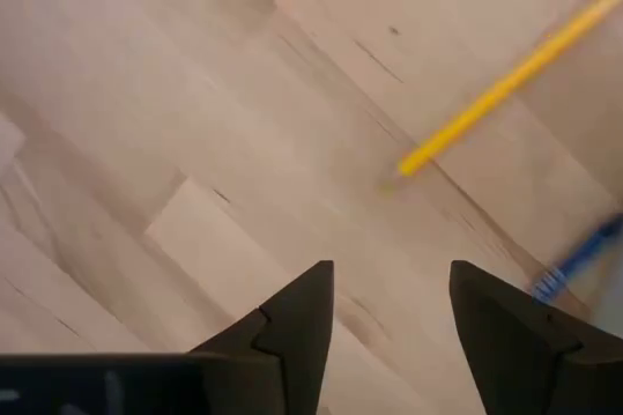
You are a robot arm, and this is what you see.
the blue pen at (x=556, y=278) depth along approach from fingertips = 58 millimetres
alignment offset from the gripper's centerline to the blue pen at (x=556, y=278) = 81 millimetres right, then 35 millimetres down
